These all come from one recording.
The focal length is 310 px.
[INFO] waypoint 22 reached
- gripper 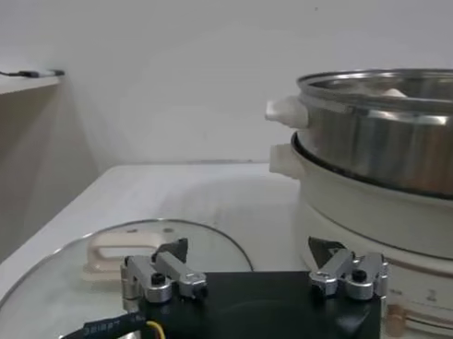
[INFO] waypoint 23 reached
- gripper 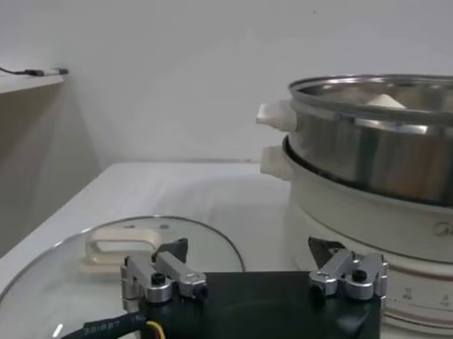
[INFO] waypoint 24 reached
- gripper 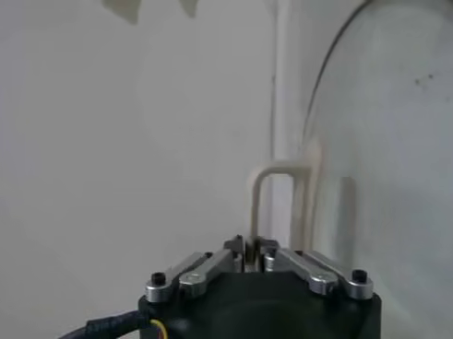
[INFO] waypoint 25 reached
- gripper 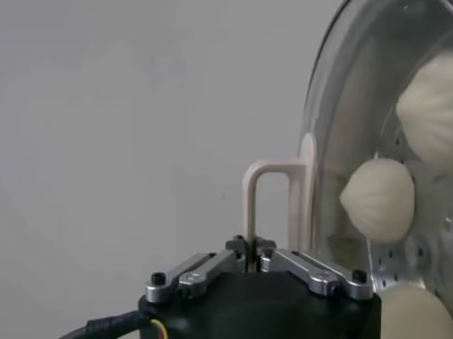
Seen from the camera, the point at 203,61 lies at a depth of 518 millimeters.
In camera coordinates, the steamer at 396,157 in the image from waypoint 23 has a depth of 239 millimeters.
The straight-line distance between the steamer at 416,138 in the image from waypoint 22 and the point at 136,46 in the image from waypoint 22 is 609 millimeters.
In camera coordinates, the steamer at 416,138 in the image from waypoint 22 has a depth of 224 millimeters.
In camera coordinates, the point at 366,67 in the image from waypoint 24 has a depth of 209 millimeters.
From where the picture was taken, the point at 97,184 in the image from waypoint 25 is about 552 millimeters away.
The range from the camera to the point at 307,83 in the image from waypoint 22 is 386 millimeters.
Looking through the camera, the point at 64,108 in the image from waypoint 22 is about 731 millimeters away.
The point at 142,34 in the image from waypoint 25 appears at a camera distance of 507 millimeters.
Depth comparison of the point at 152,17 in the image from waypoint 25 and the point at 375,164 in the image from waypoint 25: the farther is the point at 152,17 in the image from waypoint 25.
